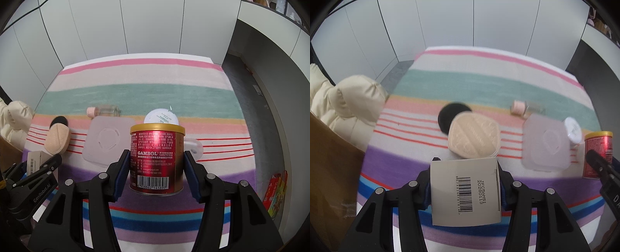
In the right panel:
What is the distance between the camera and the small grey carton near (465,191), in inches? about 2.9 in
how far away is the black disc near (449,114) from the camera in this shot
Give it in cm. about 17.6 cm
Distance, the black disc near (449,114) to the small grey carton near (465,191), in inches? about 4.9 in
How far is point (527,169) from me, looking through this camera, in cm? about 14.7 cm
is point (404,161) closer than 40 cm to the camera yes
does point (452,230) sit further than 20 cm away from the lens no
